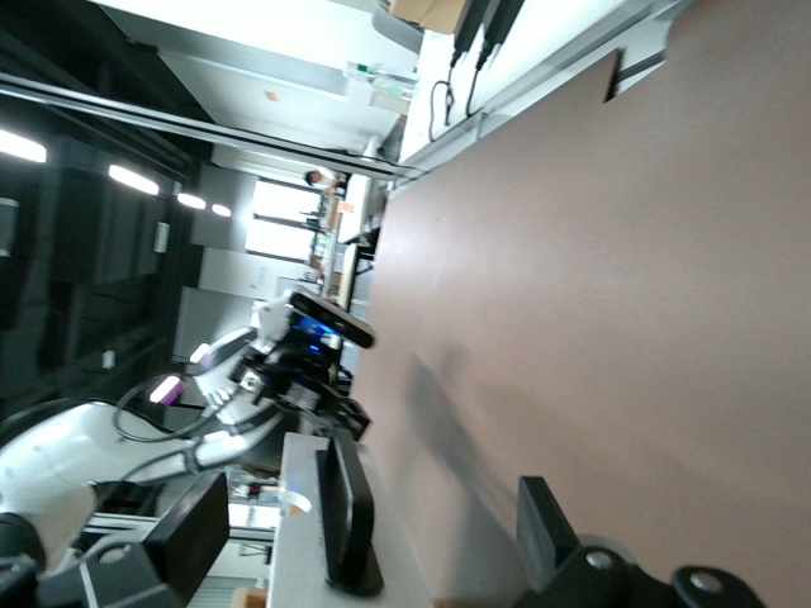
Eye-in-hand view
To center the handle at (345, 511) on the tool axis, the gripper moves 1.9 centimetres to the left and 4.7 centimetres down.
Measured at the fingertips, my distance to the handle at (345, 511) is 8.4 centimetres.
